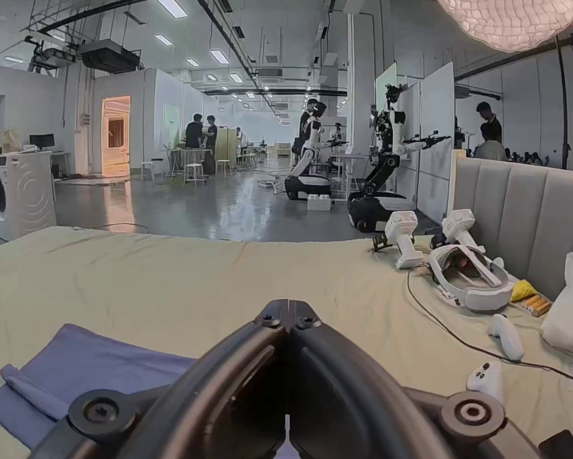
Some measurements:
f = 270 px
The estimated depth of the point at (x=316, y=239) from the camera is 2.56 m.
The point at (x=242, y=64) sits 6.43 m from the camera.
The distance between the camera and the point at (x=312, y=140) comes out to 3.88 m.
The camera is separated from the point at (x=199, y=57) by 6.29 m.
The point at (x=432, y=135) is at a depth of 2.34 m.
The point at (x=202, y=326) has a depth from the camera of 0.56 m.
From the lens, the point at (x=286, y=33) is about 6.23 m away.
